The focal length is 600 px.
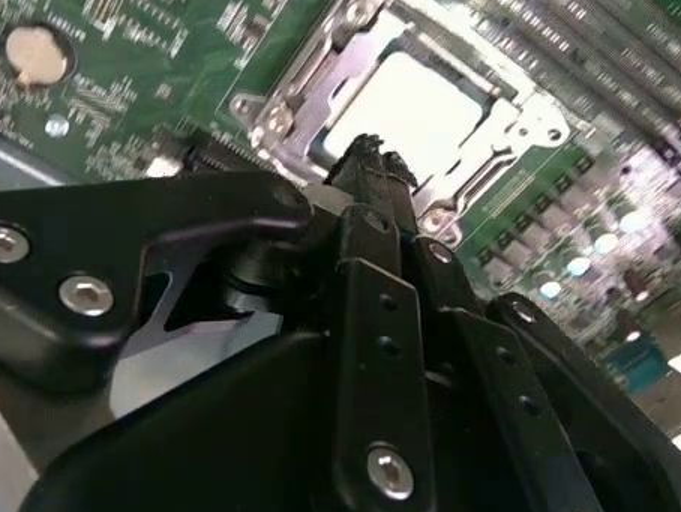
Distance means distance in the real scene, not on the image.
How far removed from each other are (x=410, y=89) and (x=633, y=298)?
0.418 ft

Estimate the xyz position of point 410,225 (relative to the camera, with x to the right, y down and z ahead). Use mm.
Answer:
(15, -7, 130)

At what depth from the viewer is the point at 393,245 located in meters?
0.12

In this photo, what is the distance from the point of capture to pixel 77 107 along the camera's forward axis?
0.21 meters

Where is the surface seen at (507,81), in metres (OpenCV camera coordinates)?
(0.055, -0.058, 0.194)

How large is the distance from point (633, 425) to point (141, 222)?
84 mm

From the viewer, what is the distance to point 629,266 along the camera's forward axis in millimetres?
241

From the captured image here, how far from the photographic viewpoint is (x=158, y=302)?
0.09 m

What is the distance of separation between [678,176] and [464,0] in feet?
0.30

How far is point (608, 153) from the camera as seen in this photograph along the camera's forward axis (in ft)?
0.69

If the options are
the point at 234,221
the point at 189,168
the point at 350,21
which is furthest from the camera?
the point at 189,168

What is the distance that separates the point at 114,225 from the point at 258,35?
4.97 inches

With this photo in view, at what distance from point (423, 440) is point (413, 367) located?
13mm

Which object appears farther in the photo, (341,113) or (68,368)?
(341,113)

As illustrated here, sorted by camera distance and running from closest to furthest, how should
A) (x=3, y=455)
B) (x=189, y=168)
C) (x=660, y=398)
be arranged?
(x=3, y=455) < (x=189, y=168) < (x=660, y=398)

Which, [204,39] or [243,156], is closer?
[204,39]

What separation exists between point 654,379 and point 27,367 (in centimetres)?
26.2

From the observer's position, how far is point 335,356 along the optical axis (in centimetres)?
8.0

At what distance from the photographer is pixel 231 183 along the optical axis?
0.10 m

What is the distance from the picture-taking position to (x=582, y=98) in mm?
198

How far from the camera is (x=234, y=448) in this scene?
0.07 meters

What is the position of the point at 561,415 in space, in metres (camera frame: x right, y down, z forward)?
(0.037, 0.027, 0.103)

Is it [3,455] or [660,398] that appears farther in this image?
[660,398]
